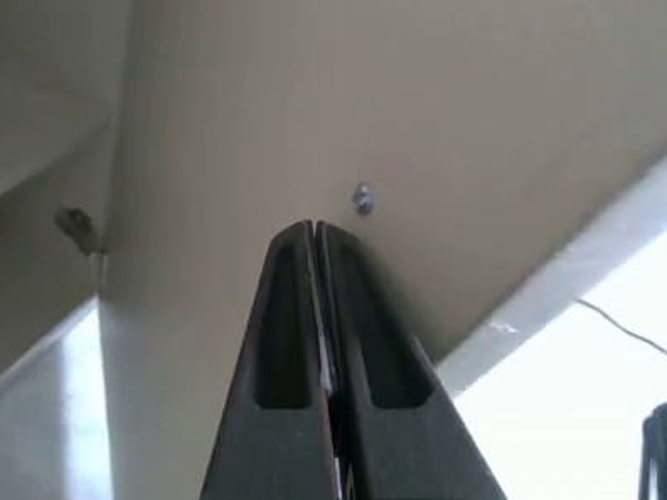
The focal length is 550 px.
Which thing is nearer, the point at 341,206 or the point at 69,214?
the point at 341,206

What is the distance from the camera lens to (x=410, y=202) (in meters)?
0.126

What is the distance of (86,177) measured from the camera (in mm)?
529

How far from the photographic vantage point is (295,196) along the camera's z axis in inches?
6.83

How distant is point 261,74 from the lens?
0.648 ft

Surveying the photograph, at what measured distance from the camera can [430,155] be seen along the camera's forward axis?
0.121 meters

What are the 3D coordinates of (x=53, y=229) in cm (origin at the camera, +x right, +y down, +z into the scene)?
(-32.3, -2.3, 59.9)

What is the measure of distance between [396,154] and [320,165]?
0.035 meters

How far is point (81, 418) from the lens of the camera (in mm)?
683

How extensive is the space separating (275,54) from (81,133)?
326 millimetres

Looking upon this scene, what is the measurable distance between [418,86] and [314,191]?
5.0cm

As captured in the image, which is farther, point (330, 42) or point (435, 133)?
point (330, 42)

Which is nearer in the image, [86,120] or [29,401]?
[86,120]

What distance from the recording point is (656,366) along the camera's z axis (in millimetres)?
1227

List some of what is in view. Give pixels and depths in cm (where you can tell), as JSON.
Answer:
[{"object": "small screw", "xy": [362, 201], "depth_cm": 14.2}, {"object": "pale board", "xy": [243, 78]}]

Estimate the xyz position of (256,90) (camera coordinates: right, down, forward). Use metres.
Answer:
(-0.029, -0.058, 0.201)

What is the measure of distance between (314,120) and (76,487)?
0.660 meters

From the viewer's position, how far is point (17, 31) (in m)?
0.463
